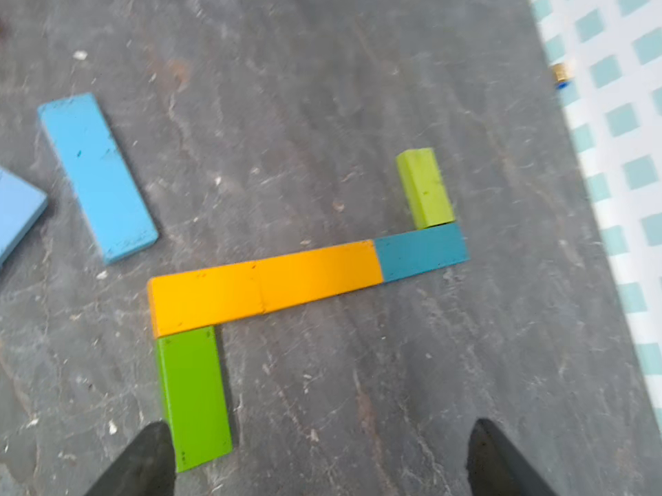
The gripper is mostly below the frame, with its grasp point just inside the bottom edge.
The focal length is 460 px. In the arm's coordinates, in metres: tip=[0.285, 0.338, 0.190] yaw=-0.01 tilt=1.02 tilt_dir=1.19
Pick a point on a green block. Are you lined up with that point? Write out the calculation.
Green block: pixel (193, 396)
Going straight down, the gripper lands at: (145, 442)
Offset right in the image ≈ 0.017 m
Offset up in the image ≈ 0.020 m
Image right, in the arm's axes = (cos(yaw), sin(yaw)) = (cos(-0.01), sin(-0.01)) = (1.000, -0.010)
Image up, in the arm's axes = (-sin(yaw), cos(yaw)) = (0.010, 1.000)
Move = offset right × image right + offset up × image up = 0.017 × (1.000, -0.010) + 0.020 × (0.010, 1.000) = (0.017, 0.020) m
Goal = tip + move = (0.285, 0.338) + (0.017, 0.020) = (0.302, 0.358) m
Distance to move = √(0.017² + 0.020²) = 0.026 m
Lined up (within 0.02 m)? 0.026 ≥ 0.02, so no
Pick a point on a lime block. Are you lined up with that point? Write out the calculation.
Lime block: pixel (424, 188)
Going straight down, the gripper lands at: (145, 442)
Offset right in the image ≈ 0.183 m
Offset up in the image ≈ 0.172 m
Image right, in the arm's axes = (cos(yaw), sin(yaw)) = (cos(-0.01), sin(-0.01)) = (1.000, -0.010)
Image up, in the arm's axes = (-sin(yaw), cos(yaw)) = (0.010, 1.000)
Move = offset right × image right + offset up × image up = 0.183 × (1.000, -0.010) + 0.172 × (0.010, 1.000) = (0.185, 0.170) m
Goal = tip + move = (0.285, 0.338) + (0.185, 0.170) = (0.470, 0.508) m
Distance to move = √(0.185² + 0.170²) = 0.251 m
Lined up (within 0.02 m)? 0.251 ≥ 0.02, so no
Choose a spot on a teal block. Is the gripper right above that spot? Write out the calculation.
Teal block: pixel (420, 250)
Going straight down, the gripper lands at: (145, 442)
Offset right in the image ≈ 0.175 m
Offset up in the image ≈ 0.122 m
Image right, in the arm's axes = (cos(yaw), sin(yaw)) = (cos(-0.01), sin(-0.01)) = (1.000, -0.010)
Image up, in the arm's axes = (-sin(yaw), cos(yaw)) = (0.010, 1.000)
Move = offset right × image right + offset up × image up = 0.175 × (1.000, -0.010) + 0.122 × (0.010, 1.000) = (0.176, 0.120) m
Goal = tip + move = (0.285, 0.338) + (0.176, 0.120) = (0.461, 0.458) m
Distance to move = √(0.176² + 0.120²) = 0.213 m
Lined up (within 0.02 m)? 0.213 ≥ 0.02, so no
